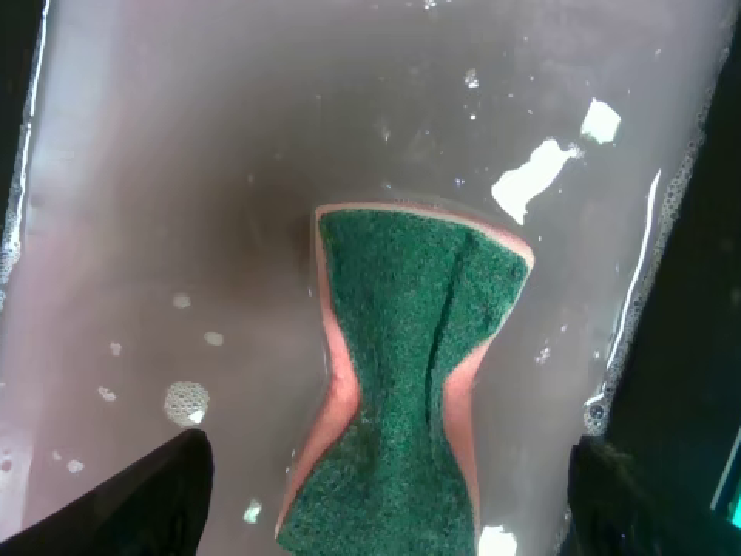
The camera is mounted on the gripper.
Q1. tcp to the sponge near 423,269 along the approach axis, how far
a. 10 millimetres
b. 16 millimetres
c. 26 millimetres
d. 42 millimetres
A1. c

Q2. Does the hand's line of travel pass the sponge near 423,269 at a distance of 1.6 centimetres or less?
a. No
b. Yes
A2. a

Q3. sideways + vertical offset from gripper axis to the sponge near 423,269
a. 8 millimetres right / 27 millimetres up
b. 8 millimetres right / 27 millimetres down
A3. a

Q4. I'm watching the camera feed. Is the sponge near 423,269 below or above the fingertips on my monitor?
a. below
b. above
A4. b

